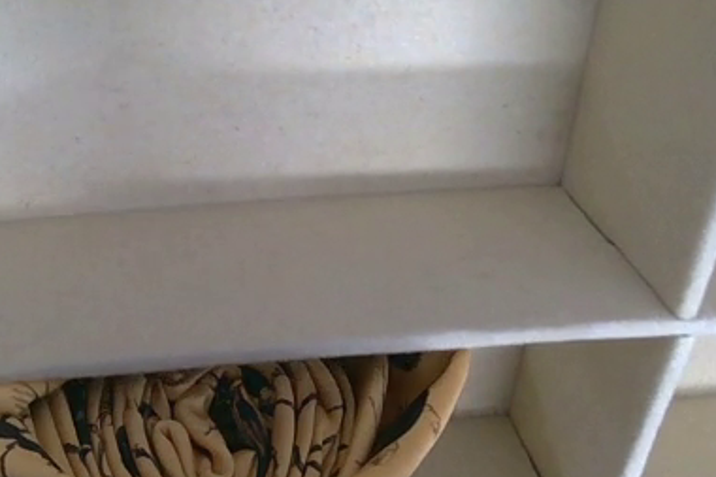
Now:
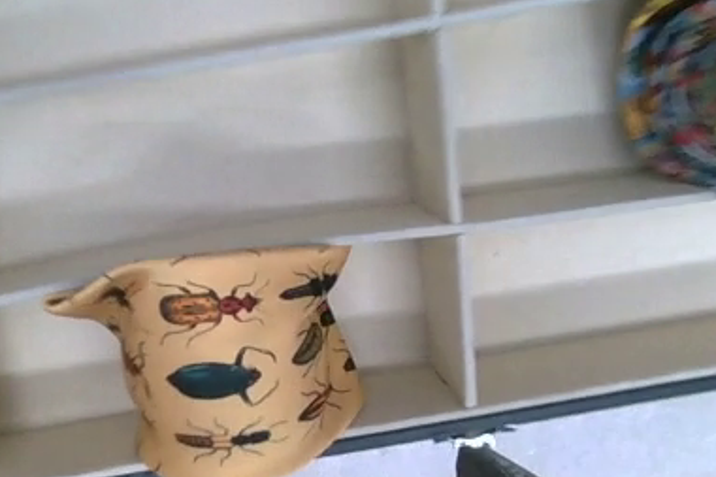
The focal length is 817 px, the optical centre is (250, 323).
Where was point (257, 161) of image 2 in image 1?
[286, 84]
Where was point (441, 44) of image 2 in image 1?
out of view
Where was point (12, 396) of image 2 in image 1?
out of view
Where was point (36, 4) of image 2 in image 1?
out of view
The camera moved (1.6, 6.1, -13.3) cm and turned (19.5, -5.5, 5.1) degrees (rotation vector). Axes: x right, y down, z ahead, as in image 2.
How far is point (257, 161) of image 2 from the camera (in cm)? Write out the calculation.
Same point in image 1: (286, 84)
Lens distortion: small
With the camera's turn undone = (286, 84) rotated by (-19.5, 5.5, -5.1) degrees = (354, 362)
Disparity in y = 362 - 161 = 201 px
Pixels from centre = 362 - 323 = 39 px
Depth = (focal length × move down - pixels from centre × move ahead) / disparity = (817 × 6.1 - 39 × (-13.3)) / 201 = (4983.7 - (-518.7)) / 201 = 5502.4 / 201 = 27.4 cm
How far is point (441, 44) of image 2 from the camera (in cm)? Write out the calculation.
Same point in image 1: out of view, so can't triangulate
Depth ≈ 22.6 cm
